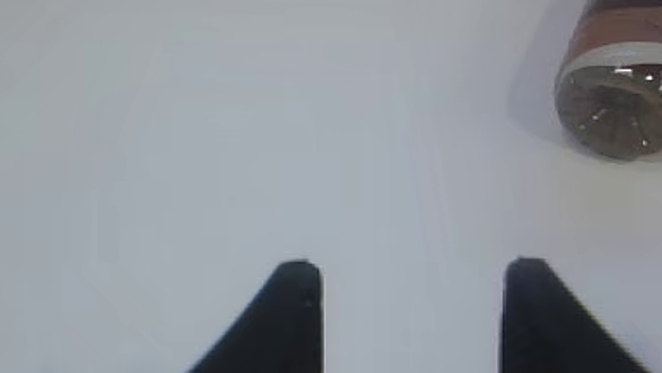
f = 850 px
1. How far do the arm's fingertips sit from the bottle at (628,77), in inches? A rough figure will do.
10
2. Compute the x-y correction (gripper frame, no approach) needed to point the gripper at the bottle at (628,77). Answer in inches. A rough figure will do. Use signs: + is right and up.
(4, -2)
